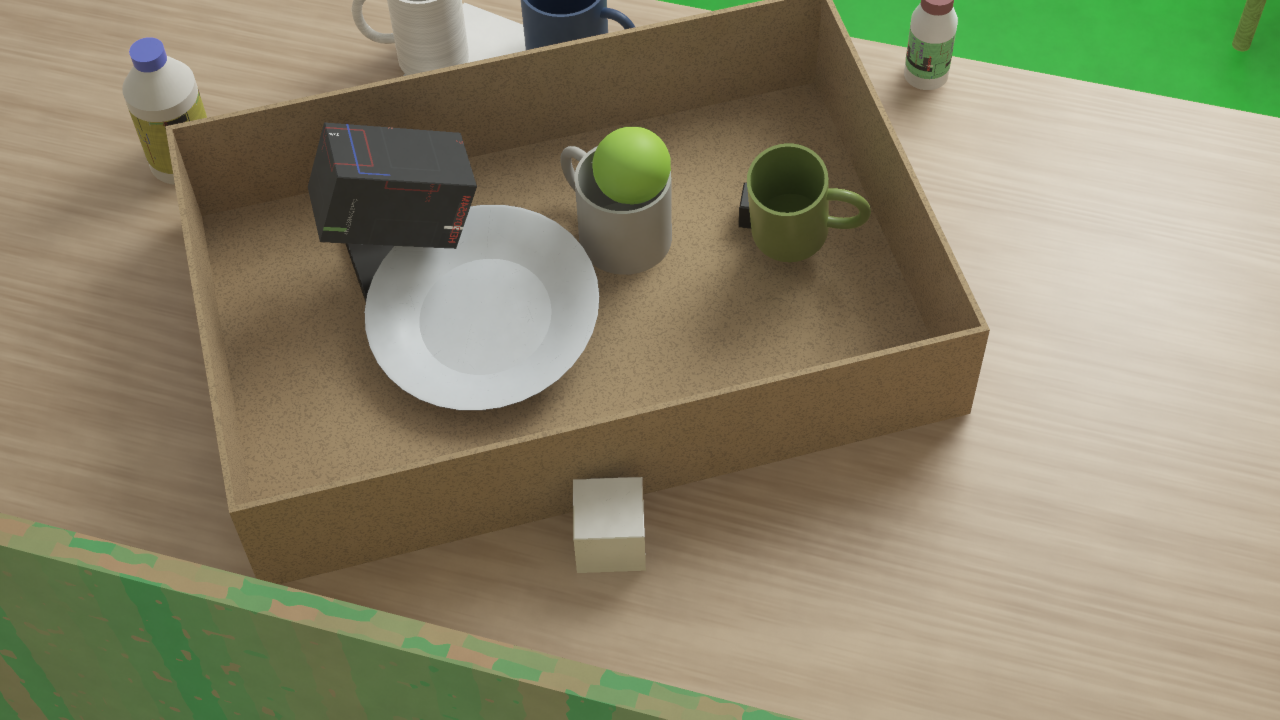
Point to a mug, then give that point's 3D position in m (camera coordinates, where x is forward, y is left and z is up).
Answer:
(794, 190), at (1.601, -0.137, 0.150)

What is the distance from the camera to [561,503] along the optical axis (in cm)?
145.7

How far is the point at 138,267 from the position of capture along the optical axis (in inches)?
64.07

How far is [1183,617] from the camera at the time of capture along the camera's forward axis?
1407 millimetres

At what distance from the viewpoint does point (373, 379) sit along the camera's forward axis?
154.8 cm

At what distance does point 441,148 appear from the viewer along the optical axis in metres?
1.54

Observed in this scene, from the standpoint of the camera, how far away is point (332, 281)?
5.282 ft

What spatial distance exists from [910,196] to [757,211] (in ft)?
0.43

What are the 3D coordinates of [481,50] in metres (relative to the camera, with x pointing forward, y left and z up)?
(1.772, 0.155, 0.303)

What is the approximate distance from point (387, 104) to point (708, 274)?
0.32 metres

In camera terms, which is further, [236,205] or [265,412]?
[236,205]

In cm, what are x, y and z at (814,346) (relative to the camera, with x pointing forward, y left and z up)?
(155.8, -15.0, 1.2)

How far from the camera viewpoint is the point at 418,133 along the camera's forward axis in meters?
1.54

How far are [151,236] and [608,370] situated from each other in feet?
1.46

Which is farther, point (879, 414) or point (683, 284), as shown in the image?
point (683, 284)

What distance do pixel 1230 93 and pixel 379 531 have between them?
73.23 inches

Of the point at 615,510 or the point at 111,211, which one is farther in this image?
the point at 111,211

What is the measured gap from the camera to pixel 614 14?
1.68 meters

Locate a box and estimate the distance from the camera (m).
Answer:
(390, 186), 1.492 m
